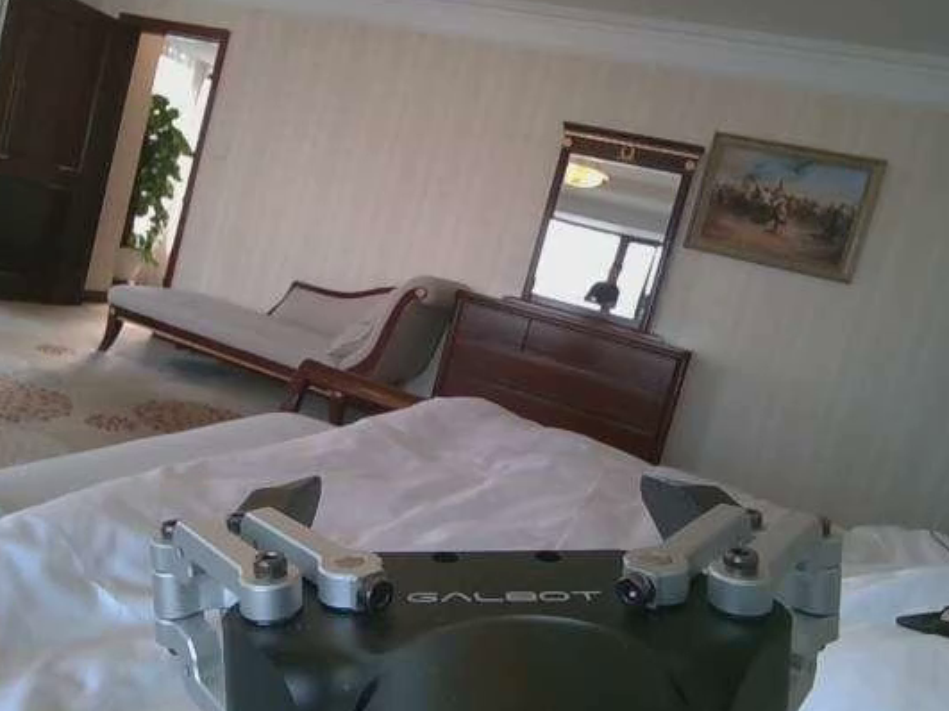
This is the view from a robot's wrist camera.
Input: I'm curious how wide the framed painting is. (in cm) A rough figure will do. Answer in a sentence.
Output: The framed painting measures 78 cm across.
